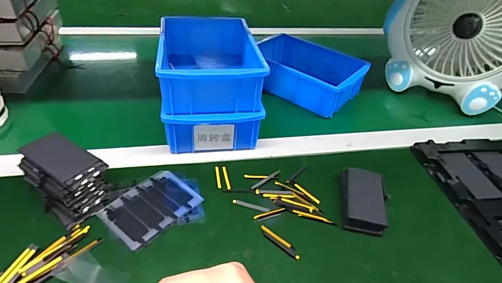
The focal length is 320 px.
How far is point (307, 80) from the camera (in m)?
0.57
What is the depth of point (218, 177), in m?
0.41
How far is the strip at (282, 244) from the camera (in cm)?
35.1
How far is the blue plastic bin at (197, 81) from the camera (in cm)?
46.8
